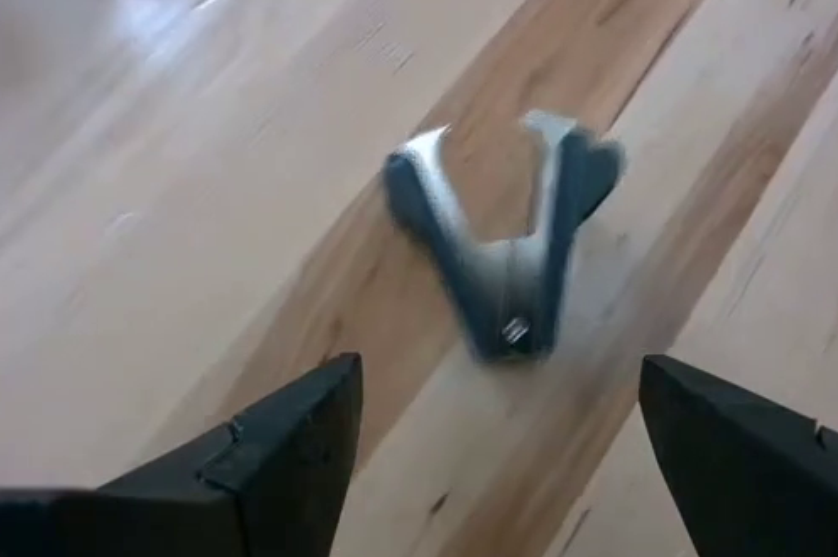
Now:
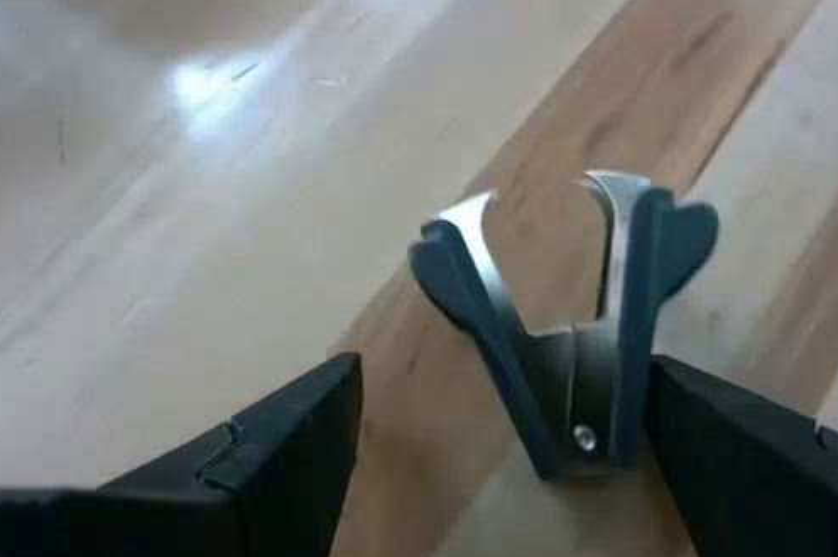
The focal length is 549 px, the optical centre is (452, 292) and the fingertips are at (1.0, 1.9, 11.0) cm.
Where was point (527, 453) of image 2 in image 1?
[470, 345]
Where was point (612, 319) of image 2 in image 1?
[540, 235]
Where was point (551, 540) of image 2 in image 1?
[488, 410]
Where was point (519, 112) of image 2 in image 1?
[468, 53]
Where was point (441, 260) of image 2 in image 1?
[405, 184]
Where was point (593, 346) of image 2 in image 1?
[525, 256]
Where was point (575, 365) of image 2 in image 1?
[510, 271]
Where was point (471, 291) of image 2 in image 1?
[429, 211]
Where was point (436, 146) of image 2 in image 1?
[394, 81]
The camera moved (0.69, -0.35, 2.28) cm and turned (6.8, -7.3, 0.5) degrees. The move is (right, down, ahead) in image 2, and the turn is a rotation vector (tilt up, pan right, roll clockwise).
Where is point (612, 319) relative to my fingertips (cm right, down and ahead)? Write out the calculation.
Same point in image 1: (540, 235)
Lens distortion: small
With the camera's turn undone = (540, 235) rotated by (-6.8, 7.3, -0.5) degrees = (613, 299)
Shift in y = 299 - 319 = -20 px
Pixels from centre = 299 - 292 = 7 px
Depth = (focal length * move down - pixels from centre * move ahead) / shift = (549 * (-0.35) - 7 * 2.28) / (-20) = (-192.15 - 15.96) / (-20) = -208.11 / (-20) = 10.4 cm
Right of the camera = (x - centre x) * depth / focal length = (612 - 452) * 10.4 / 549 = 3.0 cm
Down from the camera = (y - centre y) * depth / focal length = (319 - 292) * 10.4 / 549 = 0.5 cm
Offset = (right, down, depth) - fingertips = (3.0, 0.5, 10.4) - (1.0, 1.9, 11.0) = (2.0, -1.4, -0.6) cm
Between the fingers? maybe
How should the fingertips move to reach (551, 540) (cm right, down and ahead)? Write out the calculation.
Same point in image 1: (488, 410)
Lens distortion: small
With the camera's turn undone = (488, 410) rotated by (-6.8, 7.3, -0.5) degrees = (563, 482)
Shift in y = 482 - 540 = -58 px
Pixels from centre = 482 - 292 = 190 px
Depth = (focal length * move down - pixels from centre * move ahead) / shift = (549 * (-0.35) - 190 * 2.28) / (-58) = (-192.15 - 433.2) / (-58) = -625.35 / (-58) = 10.8 cm
Right of the camera = (x - centre x) * depth / focal length = (551 - 452) * 10.8 / 549 = 1.9 cm
Down from the camera = (y - centre y) * depth / focal length = (540 - 292) * 10.8 / 549 = 4.9 cm
Offset = (right, down, depth) - fingertips = (1.9, 4.9, 10.8) - (1.0, 1.9, 11.0) = (0.9, 3.0, -0.2) cm
Between the fingers? no
